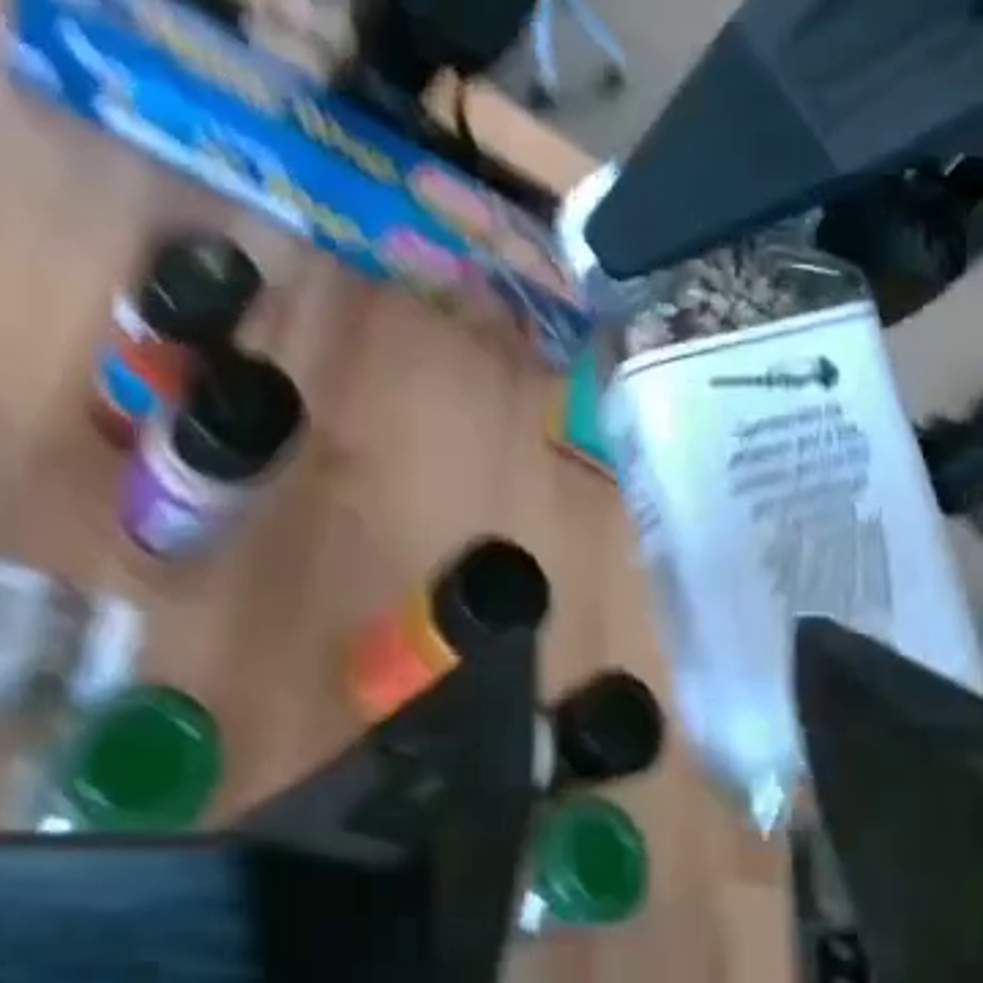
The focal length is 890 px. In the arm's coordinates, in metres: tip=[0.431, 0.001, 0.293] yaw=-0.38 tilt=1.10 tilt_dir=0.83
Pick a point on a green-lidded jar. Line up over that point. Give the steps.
Green-lidded jar: pixel (588, 850)
Going straight down, the gripper lands at: (120, 966)
Offset right in the picture ~ 0.126 m
Offset up in the picture ~ 0.037 m
Picture right, in the arm's axes = (cos(yaw), sin(yaw)) = (cos(-0.38), sin(-0.38)) = (0.929, -0.371)
Picture up, in the arm's axes = (-sin(yaw), cos(yaw)) = (0.371, 0.929)
Move = offset right * picture right + offset up * picture up = 0.126 * (0.929, -0.371) + 0.037 * (0.371, 0.929) = (0.131, -0.012) m
Goal = tip + move = (0.431, 0.001) + (0.131, -0.012) = (0.562, -0.011) m
Distance to move = sqrt(0.131**2 + (-0.012)**2) = 0.132 m
Lined up before the move (within 0.02 m)? 0.132 >= 0.02, so no
